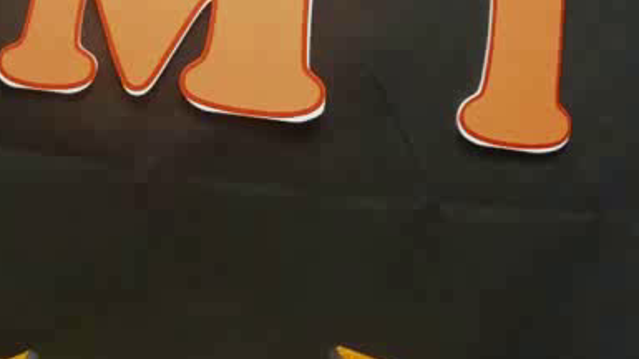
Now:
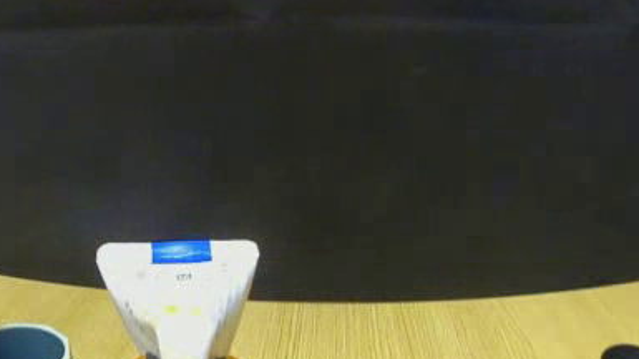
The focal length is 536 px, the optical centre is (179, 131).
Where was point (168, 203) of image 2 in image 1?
[43, 292]
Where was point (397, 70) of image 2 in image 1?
[232, 218]
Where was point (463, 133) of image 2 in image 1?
[276, 269]
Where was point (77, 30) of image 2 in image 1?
[4, 148]
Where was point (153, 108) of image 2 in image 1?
[48, 218]
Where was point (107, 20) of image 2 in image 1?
[29, 146]
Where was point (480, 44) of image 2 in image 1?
[297, 206]
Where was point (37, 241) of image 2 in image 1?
out of view
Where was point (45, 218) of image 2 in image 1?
out of view
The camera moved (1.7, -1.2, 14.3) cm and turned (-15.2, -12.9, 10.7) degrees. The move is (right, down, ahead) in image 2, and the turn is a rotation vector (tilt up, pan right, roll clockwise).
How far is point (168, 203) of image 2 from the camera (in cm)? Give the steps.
Same point in image 1: (43, 292)
Lens distortion: too large to triangulate
Depth ≈ 45.6 cm
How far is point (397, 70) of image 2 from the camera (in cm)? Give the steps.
Same point in image 1: (232, 218)
Lens distortion: too large to triangulate
Depth ≈ 36.0 cm
